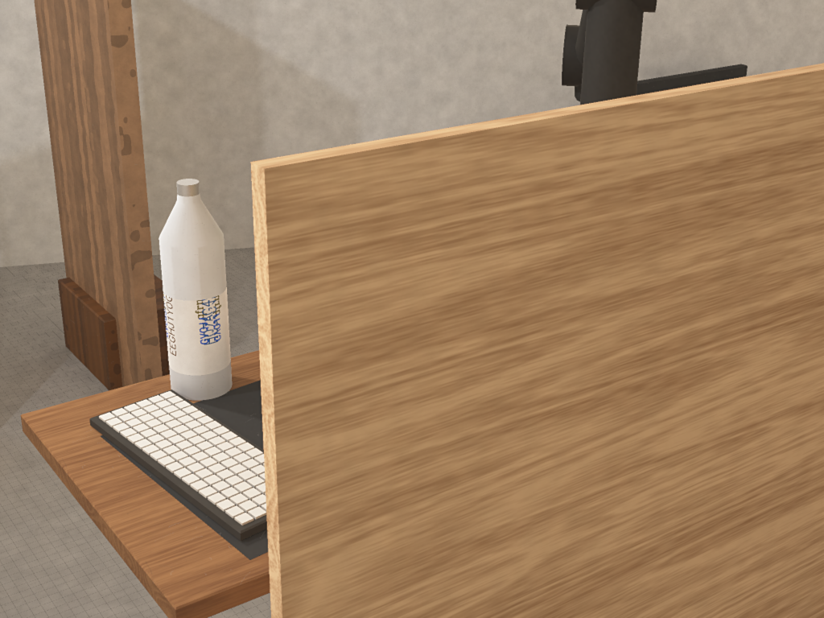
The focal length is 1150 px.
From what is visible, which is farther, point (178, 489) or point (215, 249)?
point (215, 249)

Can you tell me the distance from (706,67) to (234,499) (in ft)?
12.841

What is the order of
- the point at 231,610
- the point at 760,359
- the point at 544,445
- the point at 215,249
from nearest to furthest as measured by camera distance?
the point at 544,445 → the point at 760,359 → the point at 215,249 → the point at 231,610

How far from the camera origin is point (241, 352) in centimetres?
372.9

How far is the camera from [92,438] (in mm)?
1544

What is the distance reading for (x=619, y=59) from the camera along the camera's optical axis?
158.5 centimetres

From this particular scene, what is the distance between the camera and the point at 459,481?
1025mm

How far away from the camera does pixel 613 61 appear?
5.199ft

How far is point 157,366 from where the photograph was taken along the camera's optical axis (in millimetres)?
3318

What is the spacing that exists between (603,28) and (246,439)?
738 millimetres

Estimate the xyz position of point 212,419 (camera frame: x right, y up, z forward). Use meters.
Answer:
(-0.270, -0.150, 1.559)

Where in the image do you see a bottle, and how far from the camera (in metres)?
(195, 298), 1.581 metres

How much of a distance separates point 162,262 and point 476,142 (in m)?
0.789

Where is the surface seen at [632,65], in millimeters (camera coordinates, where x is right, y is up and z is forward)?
(306, 337, 1596)

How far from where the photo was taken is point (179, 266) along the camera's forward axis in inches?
61.55

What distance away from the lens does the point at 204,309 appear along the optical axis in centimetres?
159.2

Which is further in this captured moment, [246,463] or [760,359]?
[246,463]

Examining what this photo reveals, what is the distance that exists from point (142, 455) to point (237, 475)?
137mm
